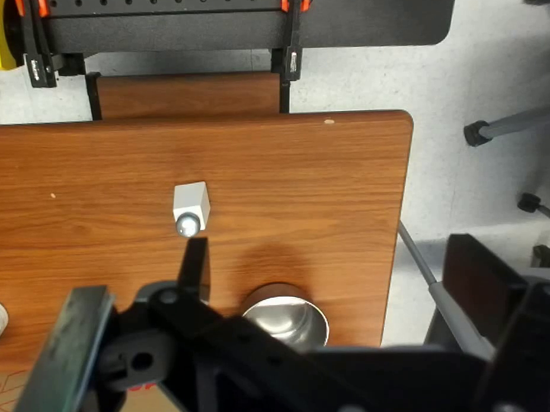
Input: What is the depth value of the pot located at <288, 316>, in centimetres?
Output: Depth: 58.2 centimetres.
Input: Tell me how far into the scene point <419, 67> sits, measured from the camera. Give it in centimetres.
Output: The depth is 126.6 centimetres.
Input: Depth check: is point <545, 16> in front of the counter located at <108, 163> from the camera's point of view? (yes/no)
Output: no
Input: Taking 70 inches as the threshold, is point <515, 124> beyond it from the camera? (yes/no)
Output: no
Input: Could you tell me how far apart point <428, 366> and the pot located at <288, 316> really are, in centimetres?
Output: Somewhere around 50.3 centimetres.
